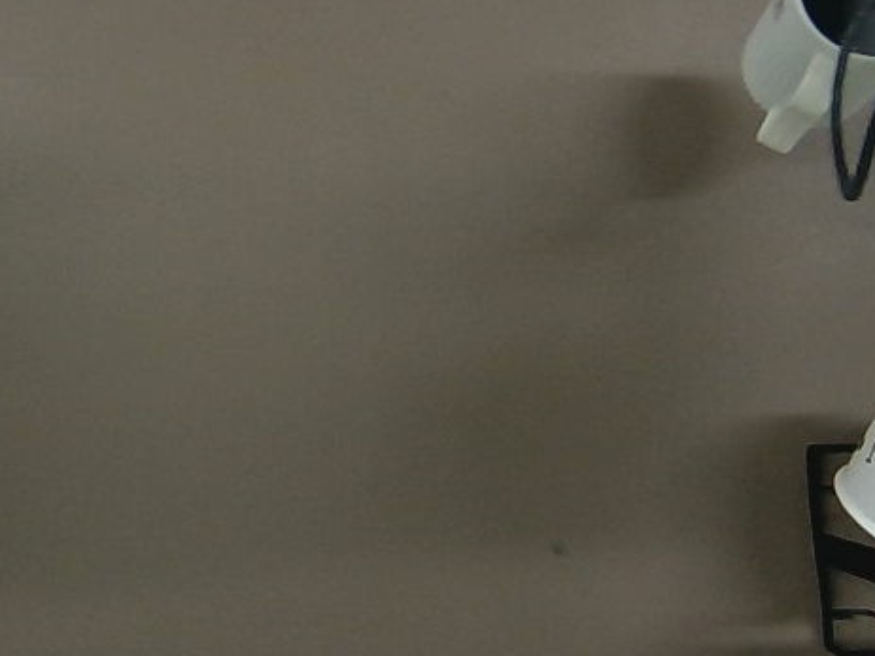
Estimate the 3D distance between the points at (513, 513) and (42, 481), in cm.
30.7
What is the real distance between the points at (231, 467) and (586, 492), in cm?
23.1
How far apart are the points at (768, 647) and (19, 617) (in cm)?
47.9
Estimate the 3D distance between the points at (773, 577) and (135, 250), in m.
0.464
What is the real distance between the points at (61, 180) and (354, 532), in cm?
30.0
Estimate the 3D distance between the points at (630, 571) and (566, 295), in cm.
18.2
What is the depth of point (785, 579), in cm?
83.3
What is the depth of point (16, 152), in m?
0.866
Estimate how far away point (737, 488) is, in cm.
84.0
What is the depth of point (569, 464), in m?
0.841
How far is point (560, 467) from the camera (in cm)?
84.1
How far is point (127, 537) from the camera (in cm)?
83.9
